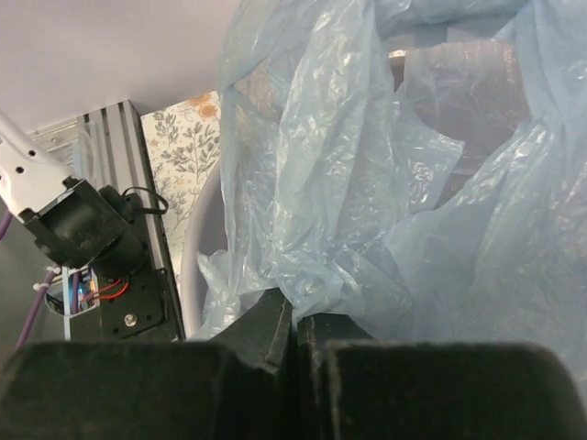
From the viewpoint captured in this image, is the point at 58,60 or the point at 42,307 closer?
the point at 42,307

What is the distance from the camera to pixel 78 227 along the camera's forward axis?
37.6cm

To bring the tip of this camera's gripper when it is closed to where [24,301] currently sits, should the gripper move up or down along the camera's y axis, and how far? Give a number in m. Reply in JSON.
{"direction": "down", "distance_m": 0.081}

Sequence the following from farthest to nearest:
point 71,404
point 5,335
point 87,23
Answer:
point 87,23 → point 5,335 → point 71,404

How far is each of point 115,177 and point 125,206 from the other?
182mm

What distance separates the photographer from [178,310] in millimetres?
469

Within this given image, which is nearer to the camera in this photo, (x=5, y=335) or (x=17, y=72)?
(x=5, y=335)

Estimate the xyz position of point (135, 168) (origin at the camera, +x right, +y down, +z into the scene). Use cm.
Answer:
(-23.4, -7.7, 59.0)

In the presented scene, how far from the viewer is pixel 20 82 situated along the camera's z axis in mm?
589

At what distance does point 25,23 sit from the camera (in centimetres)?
53.0

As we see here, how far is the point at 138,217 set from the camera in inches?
20.71

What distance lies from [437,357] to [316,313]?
0.206 ft

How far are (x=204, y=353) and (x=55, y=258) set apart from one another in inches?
16.01

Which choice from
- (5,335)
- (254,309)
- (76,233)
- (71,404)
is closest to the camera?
(71,404)

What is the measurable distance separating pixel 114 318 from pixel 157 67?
0.406 m

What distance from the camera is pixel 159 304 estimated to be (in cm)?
45.7

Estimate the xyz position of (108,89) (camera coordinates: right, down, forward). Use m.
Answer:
(-0.301, -0.213, 0.648)

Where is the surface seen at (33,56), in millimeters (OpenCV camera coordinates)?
(-371, -233, 567)

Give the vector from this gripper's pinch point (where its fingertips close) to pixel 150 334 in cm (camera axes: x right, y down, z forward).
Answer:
(-16.1, 10.8, 29.4)

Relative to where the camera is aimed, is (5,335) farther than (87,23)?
No

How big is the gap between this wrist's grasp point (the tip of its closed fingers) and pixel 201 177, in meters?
0.438

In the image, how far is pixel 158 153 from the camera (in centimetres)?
59.6

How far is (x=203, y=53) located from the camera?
648 mm

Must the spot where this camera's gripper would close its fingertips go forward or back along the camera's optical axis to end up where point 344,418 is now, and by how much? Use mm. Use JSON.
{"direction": "back", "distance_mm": 119}

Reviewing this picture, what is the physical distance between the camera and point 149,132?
0.622 metres

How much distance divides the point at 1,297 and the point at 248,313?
1.785 ft

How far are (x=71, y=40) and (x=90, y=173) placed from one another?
19.0 centimetres
